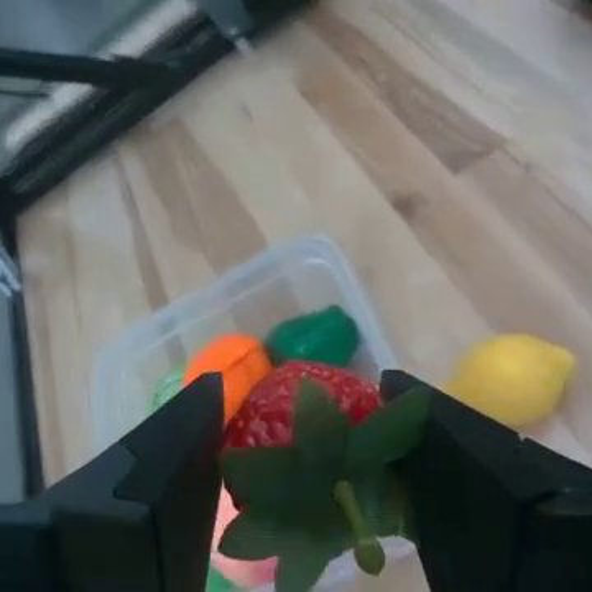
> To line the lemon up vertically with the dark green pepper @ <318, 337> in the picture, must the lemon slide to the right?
No.
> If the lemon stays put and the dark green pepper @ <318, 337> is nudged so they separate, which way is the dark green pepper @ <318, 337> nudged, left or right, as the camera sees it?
Left.
